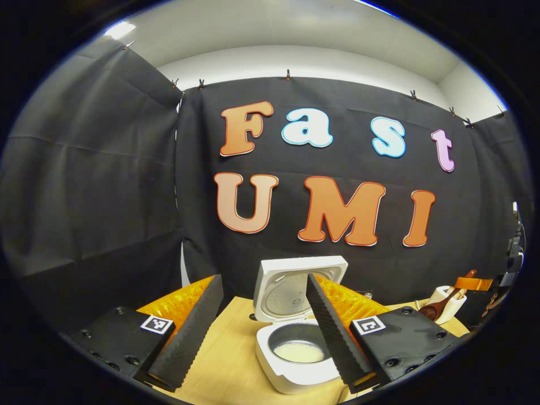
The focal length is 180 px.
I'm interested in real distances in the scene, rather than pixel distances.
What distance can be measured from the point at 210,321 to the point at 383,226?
0.758 metres

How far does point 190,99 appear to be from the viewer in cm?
80.9

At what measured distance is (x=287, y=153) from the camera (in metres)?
0.732

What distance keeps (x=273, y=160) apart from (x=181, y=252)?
0.734 m

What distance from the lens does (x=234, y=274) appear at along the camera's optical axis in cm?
84.7

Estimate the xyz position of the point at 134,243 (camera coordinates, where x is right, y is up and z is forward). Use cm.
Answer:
(-53.4, -18.5, 54.6)

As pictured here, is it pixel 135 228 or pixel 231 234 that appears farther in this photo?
pixel 231 234

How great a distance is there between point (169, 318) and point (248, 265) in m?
0.790

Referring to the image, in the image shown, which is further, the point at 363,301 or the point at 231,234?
the point at 231,234

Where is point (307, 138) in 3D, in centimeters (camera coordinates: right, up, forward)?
(16.3, 31.1, 70.9)

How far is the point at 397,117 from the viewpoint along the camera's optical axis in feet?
1.979

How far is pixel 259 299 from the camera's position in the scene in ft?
1.097

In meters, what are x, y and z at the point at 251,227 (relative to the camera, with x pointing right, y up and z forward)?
(-0.084, -0.127, 0.791)

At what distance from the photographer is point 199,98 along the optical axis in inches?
32.00

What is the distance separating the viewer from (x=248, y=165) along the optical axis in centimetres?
77.9

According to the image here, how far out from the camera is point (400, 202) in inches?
24.53

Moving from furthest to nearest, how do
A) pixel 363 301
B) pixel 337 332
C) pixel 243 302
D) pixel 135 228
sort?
pixel 243 302
pixel 135 228
pixel 363 301
pixel 337 332

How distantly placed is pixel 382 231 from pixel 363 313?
71.3cm

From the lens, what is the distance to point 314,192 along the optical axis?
70.4cm

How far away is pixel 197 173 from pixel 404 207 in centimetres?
99.3

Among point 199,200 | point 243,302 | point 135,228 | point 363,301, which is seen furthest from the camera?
point 199,200

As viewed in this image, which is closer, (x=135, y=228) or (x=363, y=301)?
(x=363, y=301)

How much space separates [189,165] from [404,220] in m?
1.067
